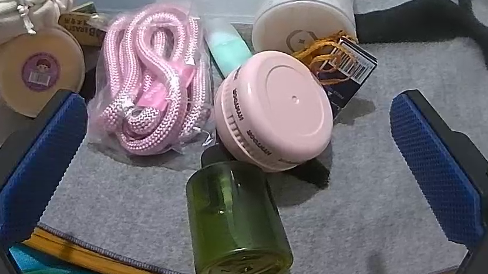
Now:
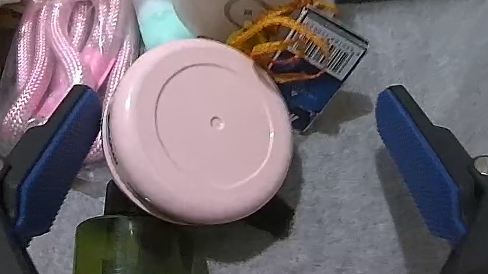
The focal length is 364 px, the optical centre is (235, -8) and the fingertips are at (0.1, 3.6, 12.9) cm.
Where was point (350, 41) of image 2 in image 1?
[367, 59]
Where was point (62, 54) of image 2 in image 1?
[157, 64]
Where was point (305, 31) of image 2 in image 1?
[341, 51]
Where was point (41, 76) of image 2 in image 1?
[136, 79]
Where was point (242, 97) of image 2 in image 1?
[306, 88]
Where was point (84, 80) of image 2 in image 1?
[179, 82]
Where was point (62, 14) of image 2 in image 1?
[146, 36]
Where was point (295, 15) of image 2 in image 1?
[336, 42]
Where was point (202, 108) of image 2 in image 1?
[287, 91]
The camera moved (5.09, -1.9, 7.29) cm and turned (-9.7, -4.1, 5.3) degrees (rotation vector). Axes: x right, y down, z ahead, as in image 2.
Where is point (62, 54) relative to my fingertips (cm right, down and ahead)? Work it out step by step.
In image 1: (157, 64)
Lens distortion: too large to triangulate
Estimated depth ~ 15.7 cm
Right of the camera ~ -8.2 cm
Down from the camera ~ 3.0 cm
From the fingertips = (right, down, depth) - fingertips = (-8.2, 3.0, 15.7) - (0.1, 3.6, 12.9) = (-8.3, -0.6, 2.8) cm
Between the fingers? no
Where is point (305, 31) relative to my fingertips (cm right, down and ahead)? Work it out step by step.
In image 1: (341, 51)
Lens distortion: small
Without the rotation = (341, 51) rotated by (9.7, 4.1, -5.3) degrees = (371, -22)
Shift in x = 371 - 305 = 66 px
Pixels from centre = 371 - 235 = 136 px
Depth = (focal length * move right - pixels from centre * move ahead) / shift = (364 * 5.09 - 136 * 7.29) / 66 = (1852.76 - 991.44) / 66 = 861.32 / 66 = 13.1 cm
Right of the camera = (x - centre x) * depth / focal length = (305 - 235) * 13.1 / 364 = 2.5 cm
Down from the camera = (y - centre y) * depth / focal length = (31 - (-8)) * 13.1 / 364 = 1.4 cm
From the fingertips = (right, down, depth) - fingertips = (2.5, 1.4, 13.1) - (0.1, 3.6, 12.9) = (2.4, -2.2, 0.2) cm
Between the fingers? no
